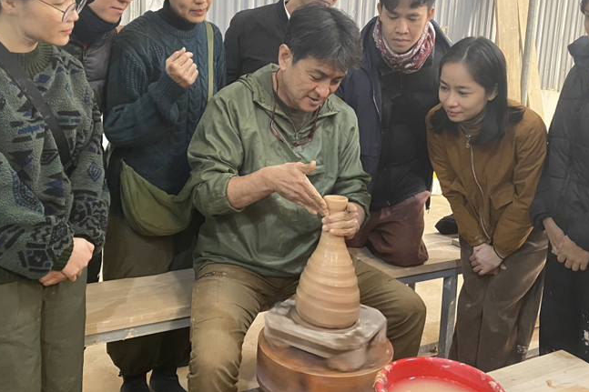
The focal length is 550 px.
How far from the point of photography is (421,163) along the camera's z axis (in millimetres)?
2982

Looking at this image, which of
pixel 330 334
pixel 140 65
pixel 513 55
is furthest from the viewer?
pixel 513 55

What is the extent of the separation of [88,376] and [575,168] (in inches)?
110

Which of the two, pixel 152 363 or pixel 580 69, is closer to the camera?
pixel 580 69

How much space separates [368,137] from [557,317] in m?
1.20

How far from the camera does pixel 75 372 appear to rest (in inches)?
75.4

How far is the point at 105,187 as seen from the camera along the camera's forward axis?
1.97 meters

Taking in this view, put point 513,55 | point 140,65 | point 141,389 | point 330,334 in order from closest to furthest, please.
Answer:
point 330,334
point 140,65
point 141,389
point 513,55

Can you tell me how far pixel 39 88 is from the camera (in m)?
1.65

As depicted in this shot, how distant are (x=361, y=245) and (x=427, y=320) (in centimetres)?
141

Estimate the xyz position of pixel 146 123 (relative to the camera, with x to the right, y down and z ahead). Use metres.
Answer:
(-0.63, -0.31, 2.32)

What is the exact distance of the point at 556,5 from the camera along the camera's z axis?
551 centimetres

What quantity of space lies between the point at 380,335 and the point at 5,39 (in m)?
1.59

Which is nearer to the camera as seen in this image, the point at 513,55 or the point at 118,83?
the point at 118,83

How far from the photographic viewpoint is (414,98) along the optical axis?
2841 mm

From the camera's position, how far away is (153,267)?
108 inches

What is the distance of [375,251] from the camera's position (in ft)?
9.98

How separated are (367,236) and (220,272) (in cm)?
103

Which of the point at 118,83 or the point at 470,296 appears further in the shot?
the point at 470,296

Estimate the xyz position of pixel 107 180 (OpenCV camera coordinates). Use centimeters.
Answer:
(-86, -7, 254)

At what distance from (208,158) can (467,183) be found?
1.26 meters

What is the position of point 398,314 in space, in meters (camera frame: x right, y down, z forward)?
(0.46, 0.52, 2.45)

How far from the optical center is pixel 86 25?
2.25 m
